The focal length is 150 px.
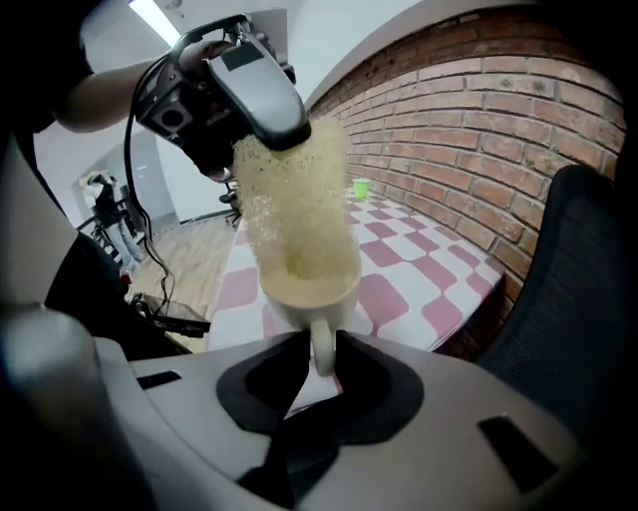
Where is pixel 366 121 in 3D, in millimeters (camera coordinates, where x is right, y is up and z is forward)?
(250, 746, 645)

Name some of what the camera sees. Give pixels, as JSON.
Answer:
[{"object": "cream cup", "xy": [309, 292]}, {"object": "yellow sponge", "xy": [292, 205]}]

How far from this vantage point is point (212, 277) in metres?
1.474

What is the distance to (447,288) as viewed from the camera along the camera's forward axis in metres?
0.216

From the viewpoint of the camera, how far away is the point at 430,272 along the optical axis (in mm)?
252

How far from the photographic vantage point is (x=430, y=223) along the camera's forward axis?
1.471 feet

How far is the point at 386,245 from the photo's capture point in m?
0.334

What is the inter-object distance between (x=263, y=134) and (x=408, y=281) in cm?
27.1

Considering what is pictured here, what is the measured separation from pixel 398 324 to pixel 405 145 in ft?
2.183

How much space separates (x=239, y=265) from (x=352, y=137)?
101.9 cm

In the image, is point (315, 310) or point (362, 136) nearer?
point (315, 310)

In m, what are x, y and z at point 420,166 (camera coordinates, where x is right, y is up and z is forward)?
(0.367, 0.336, 0.449)

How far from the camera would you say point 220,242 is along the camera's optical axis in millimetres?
2088

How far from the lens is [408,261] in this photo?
0.921ft

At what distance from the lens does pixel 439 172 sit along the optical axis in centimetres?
38.5

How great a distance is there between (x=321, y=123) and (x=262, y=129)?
0.036 m

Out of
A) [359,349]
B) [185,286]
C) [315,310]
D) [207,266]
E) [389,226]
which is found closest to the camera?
[359,349]

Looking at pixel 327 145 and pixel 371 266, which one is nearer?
pixel 327 145
